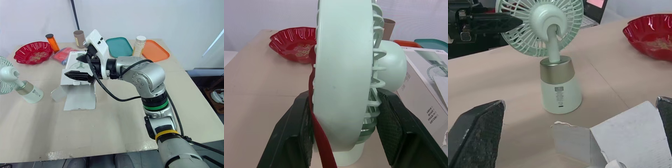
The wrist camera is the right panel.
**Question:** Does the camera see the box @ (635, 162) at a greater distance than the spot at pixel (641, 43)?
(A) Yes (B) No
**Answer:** B

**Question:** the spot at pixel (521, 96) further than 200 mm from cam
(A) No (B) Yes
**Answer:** B

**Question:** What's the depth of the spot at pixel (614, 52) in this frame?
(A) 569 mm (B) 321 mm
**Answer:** A

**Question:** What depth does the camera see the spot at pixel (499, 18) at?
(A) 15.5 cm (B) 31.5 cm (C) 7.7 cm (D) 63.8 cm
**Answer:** B

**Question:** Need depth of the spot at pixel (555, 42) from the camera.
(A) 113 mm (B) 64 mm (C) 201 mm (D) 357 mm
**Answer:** D

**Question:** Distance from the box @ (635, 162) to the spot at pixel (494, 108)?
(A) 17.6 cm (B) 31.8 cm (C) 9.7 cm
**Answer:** A

